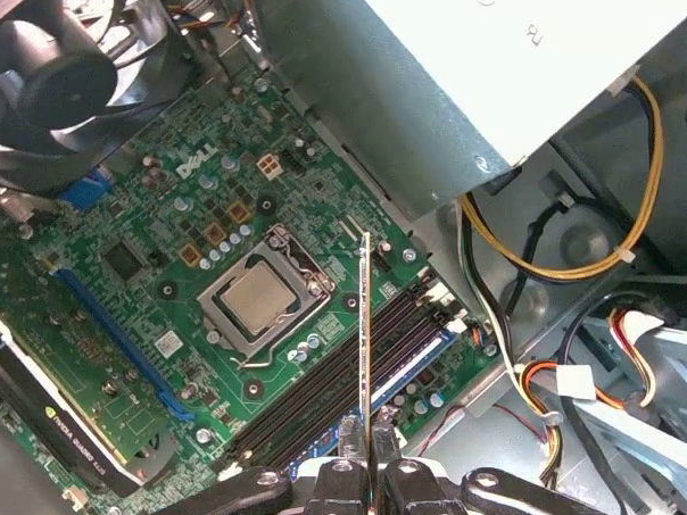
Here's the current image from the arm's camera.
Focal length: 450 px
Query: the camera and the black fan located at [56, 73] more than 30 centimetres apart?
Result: No
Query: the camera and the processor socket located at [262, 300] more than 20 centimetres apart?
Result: Yes
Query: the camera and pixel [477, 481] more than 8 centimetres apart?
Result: Yes
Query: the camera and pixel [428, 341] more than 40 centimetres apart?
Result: No
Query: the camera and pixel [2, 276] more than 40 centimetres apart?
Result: No
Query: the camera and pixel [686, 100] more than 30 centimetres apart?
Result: No
